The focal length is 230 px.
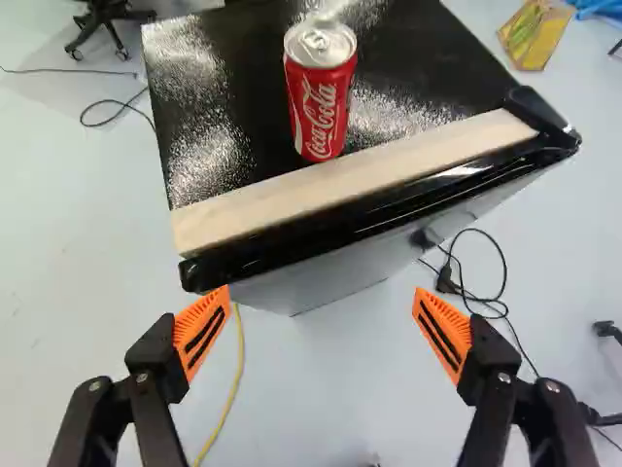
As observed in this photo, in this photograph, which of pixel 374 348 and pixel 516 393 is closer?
pixel 516 393

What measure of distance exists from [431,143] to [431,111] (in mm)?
52

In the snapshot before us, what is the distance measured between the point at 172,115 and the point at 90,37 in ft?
7.593

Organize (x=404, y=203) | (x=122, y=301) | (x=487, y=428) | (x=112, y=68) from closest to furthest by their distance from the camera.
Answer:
1. (x=487, y=428)
2. (x=404, y=203)
3. (x=122, y=301)
4. (x=112, y=68)

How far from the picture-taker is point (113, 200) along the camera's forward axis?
1.120 metres

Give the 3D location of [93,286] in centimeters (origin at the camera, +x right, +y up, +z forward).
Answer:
(-97.5, -18.3, 98.1)

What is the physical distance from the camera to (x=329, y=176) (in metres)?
0.254

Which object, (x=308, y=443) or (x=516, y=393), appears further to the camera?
(x=308, y=443)

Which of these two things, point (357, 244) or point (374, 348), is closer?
point (357, 244)

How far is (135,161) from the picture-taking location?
1.197 meters

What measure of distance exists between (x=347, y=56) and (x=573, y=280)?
148.6 cm

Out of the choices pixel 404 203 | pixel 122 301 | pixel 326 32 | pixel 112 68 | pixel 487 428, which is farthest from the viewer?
pixel 112 68

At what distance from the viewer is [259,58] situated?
32.2cm

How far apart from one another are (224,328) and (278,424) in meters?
0.404

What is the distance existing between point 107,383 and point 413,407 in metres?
1.046

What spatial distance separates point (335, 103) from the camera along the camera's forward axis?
199 mm

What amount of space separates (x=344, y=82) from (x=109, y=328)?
4.070 ft

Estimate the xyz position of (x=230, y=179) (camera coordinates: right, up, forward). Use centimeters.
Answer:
(-10.0, 7.2, 25.9)

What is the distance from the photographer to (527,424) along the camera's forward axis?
4.05 inches

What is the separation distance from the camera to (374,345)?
3.076 ft

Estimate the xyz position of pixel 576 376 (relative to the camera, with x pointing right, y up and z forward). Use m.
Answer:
(1.063, -0.546, 0.916)

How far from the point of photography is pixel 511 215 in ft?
3.784

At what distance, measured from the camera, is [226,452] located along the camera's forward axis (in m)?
0.805
